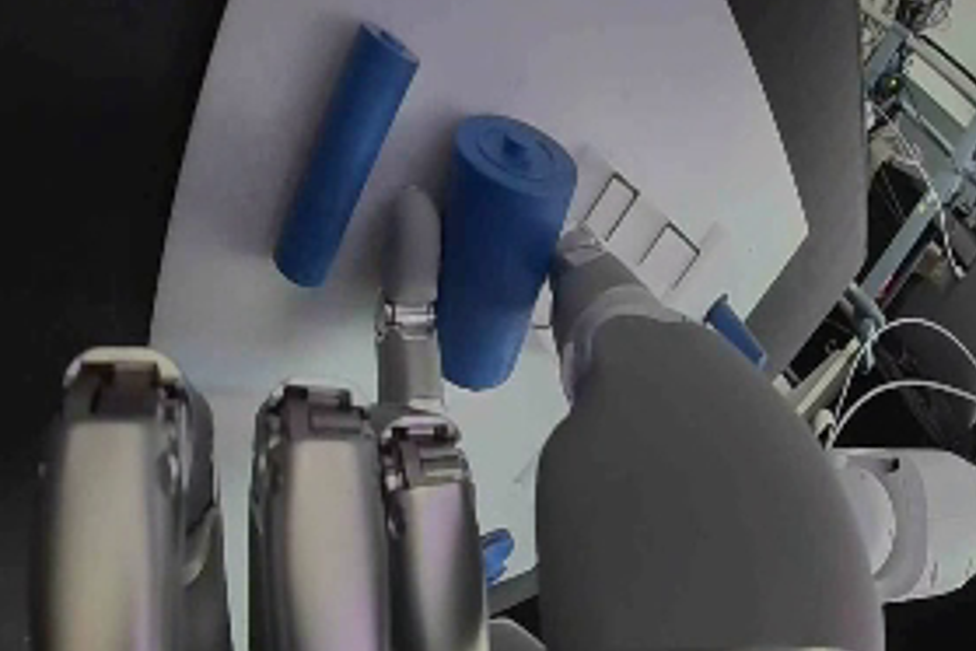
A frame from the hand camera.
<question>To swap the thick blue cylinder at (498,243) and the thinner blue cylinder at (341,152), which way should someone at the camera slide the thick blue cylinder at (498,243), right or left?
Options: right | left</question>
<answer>left</answer>
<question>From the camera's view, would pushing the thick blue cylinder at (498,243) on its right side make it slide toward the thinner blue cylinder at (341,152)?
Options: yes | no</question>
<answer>yes</answer>
